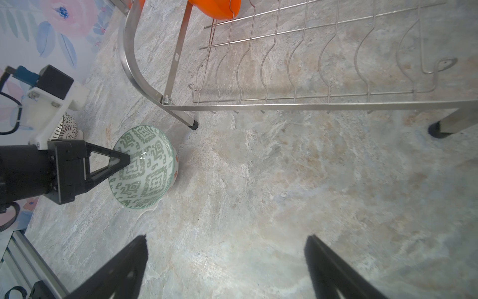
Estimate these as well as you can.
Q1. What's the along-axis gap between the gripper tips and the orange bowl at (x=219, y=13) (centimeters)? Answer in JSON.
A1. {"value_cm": 23.1}

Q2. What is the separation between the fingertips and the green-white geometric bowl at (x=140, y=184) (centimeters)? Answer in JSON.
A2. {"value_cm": 23.4}

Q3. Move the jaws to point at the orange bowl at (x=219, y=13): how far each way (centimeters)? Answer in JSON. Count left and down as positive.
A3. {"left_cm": 0.5, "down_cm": -14.3}

